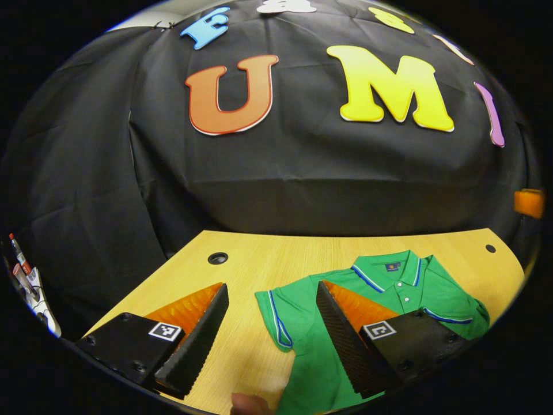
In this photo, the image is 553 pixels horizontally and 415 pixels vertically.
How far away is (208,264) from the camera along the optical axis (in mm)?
386

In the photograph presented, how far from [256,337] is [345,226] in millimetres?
374

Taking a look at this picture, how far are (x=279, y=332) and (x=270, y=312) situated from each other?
0.04m

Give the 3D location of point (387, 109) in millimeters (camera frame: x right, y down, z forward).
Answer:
(271, -273, 328)

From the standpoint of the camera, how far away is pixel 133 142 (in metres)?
0.47

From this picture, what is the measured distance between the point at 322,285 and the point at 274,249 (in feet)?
0.99

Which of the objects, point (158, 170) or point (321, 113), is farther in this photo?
point (158, 170)

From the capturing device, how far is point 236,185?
492 mm

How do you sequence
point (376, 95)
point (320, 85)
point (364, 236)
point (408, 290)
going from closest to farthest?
point (408, 290) → point (376, 95) → point (320, 85) → point (364, 236)

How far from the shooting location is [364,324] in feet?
0.24

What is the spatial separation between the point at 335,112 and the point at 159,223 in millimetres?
700

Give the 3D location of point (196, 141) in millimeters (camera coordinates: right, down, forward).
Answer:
(-232, -220, 470)

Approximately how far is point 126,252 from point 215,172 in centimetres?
47.5

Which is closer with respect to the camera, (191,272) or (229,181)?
(191,272)

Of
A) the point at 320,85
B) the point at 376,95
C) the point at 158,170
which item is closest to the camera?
the point at 376,95

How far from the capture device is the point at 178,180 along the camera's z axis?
0.52m

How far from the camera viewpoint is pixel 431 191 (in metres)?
0.36

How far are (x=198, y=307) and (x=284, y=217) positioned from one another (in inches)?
16.27

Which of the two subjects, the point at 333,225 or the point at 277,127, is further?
the point at 333,225

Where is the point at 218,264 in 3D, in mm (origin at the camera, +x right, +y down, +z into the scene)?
(-132, 148, 386)

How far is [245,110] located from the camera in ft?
1.39

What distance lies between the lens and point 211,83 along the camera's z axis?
41.3 cm

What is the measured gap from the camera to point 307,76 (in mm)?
361
